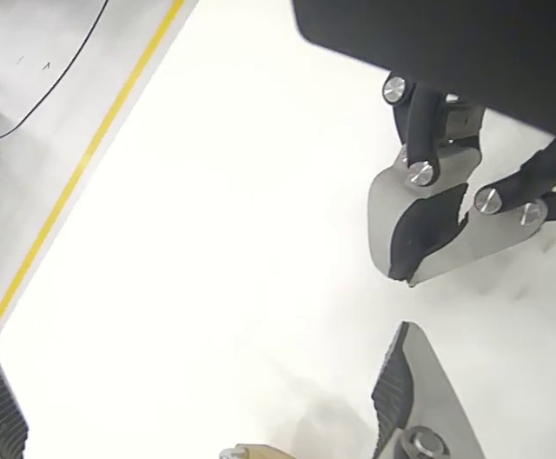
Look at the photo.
Where along the depth axis is the point at (33, 327), counting from the camera (meters)? A rough figure will do. Digits only.

0.40

At what distance from the camera does the point at (55, 146) appear (meters)? A rough figure will do. Digits only.

2.24

Depth to the point at (226, 96), please. Give it in meters. A rough figure will do. Digits only.

0.39

Please verify whether the lens is less than 1 meter from the point at (69, 289). Reply YES or NO.

YES

From this vantage point, how far off is the point at (413, 195) (meters)? A rough figure will do. Digits only.

0.16

How far does the point at (59, 37) lie from the point of view of this shot (meters)? A rough figure will do. Digits only.

2.89

